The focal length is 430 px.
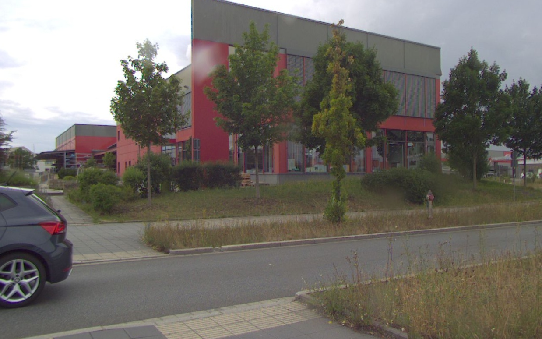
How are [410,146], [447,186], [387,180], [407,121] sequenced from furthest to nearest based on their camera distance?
1. [410,146]
2. [407,121]
3. [447,186]
4. [387,180]

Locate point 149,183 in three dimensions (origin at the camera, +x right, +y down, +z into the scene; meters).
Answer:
(-6.06, 0.68, 21.04)

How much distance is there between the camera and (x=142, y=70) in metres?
16.2

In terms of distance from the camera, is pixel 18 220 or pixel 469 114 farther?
pixel 469 114

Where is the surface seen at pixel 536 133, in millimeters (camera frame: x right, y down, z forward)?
(21013, -2717, 35756)

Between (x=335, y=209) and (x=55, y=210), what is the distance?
9.40m

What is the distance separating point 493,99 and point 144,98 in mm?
24550

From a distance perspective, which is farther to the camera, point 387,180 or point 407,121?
point 407,121

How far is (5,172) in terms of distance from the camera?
20.9 m

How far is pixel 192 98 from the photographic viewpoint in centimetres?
2604

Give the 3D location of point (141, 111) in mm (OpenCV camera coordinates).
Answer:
(-4939, -2132, 16102)

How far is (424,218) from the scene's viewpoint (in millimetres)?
14840

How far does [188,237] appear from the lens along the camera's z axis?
32.4 feet

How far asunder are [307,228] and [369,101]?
35.4 ft

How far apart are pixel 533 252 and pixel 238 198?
43.1 feet

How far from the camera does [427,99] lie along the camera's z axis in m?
38.0

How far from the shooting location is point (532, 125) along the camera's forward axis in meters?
32.7

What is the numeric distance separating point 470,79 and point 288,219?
20.6 metres

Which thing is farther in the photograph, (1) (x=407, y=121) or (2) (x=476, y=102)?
(1) (x=407, y=121)

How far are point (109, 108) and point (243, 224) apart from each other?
8442mm

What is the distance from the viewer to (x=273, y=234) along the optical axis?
425 inches

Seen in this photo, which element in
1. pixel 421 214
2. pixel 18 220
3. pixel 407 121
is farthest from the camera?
pixel 407 121

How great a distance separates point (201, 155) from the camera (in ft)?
86.5
